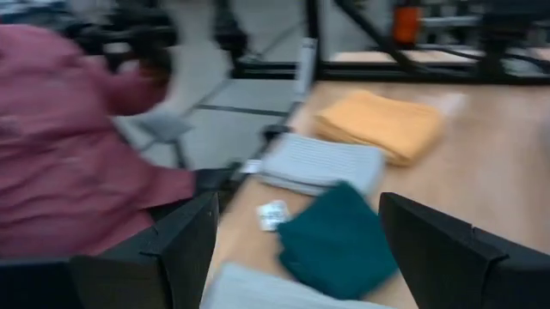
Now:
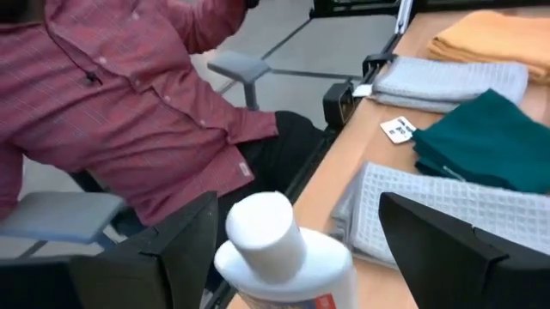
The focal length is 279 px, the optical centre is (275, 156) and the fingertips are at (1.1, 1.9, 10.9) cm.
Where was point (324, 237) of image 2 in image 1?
out of view
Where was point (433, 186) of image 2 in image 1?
[276, 291]
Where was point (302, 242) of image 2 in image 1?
out of view
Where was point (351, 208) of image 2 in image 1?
out of view
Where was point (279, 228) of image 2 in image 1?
out of view
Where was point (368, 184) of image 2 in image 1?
[222, 290]
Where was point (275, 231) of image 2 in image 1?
out of view
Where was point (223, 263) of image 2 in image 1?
out of view
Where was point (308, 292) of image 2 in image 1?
out of view
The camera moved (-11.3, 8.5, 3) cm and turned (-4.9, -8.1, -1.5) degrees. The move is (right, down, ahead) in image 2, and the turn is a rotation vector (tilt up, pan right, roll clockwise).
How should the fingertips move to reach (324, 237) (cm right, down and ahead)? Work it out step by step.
Match in image 1: out of view, so can't triangulate
Estimated depth ≈ 12.2 cm
Right of the camera = (x - centre x) × depth / focal length = (324 - 275) × 12.2 / 279 = 2.1 cm
Down from the camera = (y - centre y) × depth / focal length = (237 - 156) × 12.2 / 279 = 3.5 cm
From the fingertips = (right, down, depth) - fingertips = (2.1, 3.5, 12.2) - (1.1, 1.9, 10.9) = (1.0, 1.6, 1.3) cm
Is that point where the fingertips would close? no
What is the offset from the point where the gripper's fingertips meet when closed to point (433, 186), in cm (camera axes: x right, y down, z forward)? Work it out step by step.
Match in image 1: (276, 291)
Lens distortion: small
Without the rotation = (276, 291) rotated by (4.9, 8.1, 1.5) degrees = (312, 264)
Parallax in x = 312 - 433 = -121 px
Pixels from centre = 312 - 275 = 37 px
Depth = (focal length × move right - pixels from centre × move ahead) / parallax = (279 × (-11.3) - 37 × 3) / (-121) = (-3152.7 - 111) / (-121) = -3263.7 / (-121) = 27.0 cm
Right of the camera = (x - centre x) × depth / focal length = (433 - 275) × 27.0 / 279 = 15.3 cm
Down from the camera = (y - centre y) × depth / focal length = (186 - 156) × 27.0 / 279 = 2.9 cm
From the fingertips = (right, down, depth) - fingertips = (15.3, 2.9, 27.0) - (1.1, 1.9, 10.9) = (14.2, 1.0, 16.1) cm
Is that point where the fingertips would close? no
